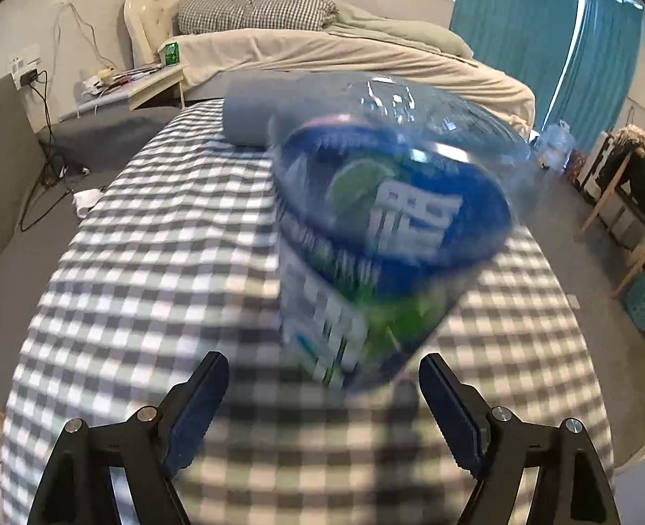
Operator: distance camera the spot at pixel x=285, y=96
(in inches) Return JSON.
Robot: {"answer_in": 8.3}
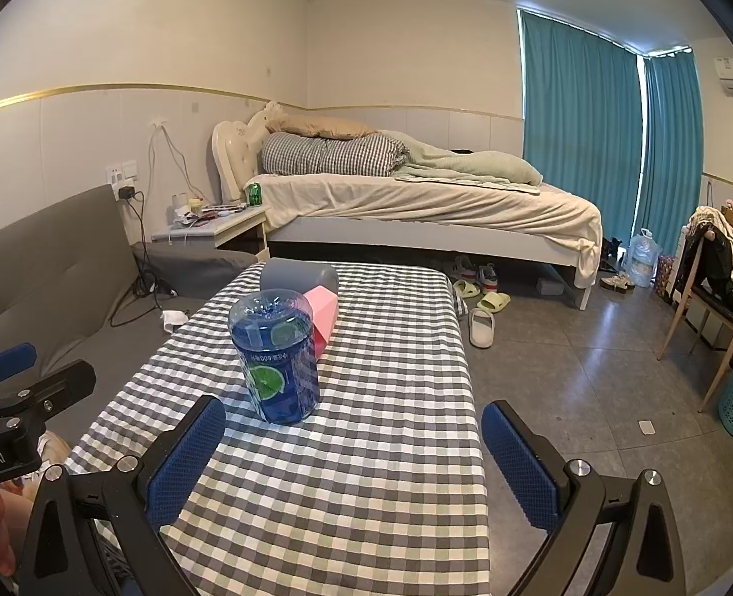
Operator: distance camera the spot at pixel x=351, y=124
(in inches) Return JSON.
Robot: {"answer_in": 67.3}
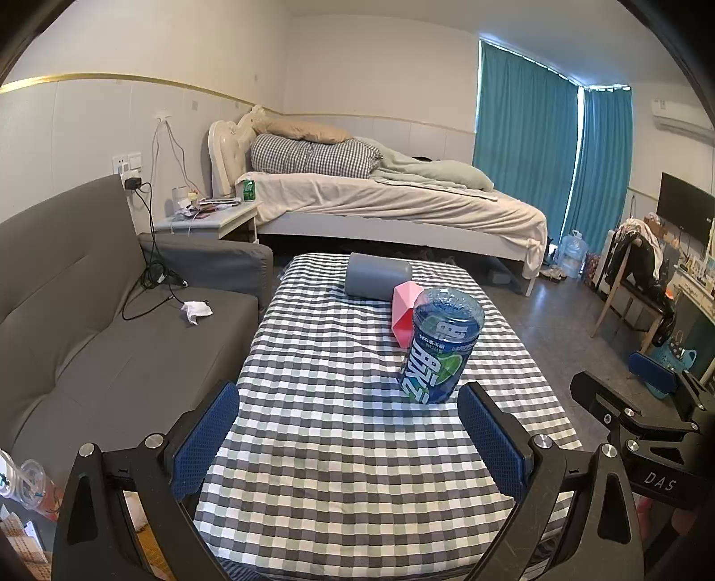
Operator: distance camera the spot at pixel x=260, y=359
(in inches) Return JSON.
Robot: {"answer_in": 12.5}
